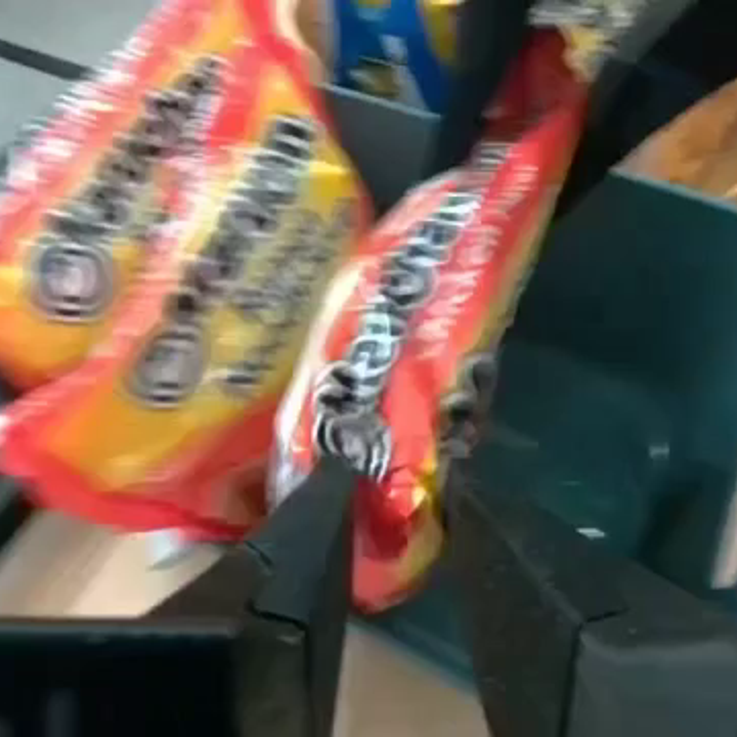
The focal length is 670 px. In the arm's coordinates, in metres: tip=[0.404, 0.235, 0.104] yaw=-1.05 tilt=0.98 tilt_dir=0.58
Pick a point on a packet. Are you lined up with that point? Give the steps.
Packet: at (385, 406)
Where the gripper would land if it went straight down: (407, 490)
Offset right in the picture ≈ -0.003 m
Offset up in the picture ≈ 0.010 m
Picture right, in the arm's axes = (cos(yaw), sin(yaw)) = (cos(-1.05), sin(-1.05)) = (0.498, -0.867)
Picture up, in the arm's axes = (-sin(yaw), cos(yaw)) = (0.867, 0.498)
Move = offset right * picture right + offset up * picture up = -0.003 * (0.498, -0.867) + 0.010 * (0.867, 0.498) = (0.007, 0.008) m
New position = tip + move = (0.404, 0.235) + (0.007, 0.008) = (0.411, 0.243) m
Distance to move = sqrt(0.007^2 + 0.008^2) = 0.011 m
Lined up (within 0.02 m)? 0.011 < 0.02, so yes
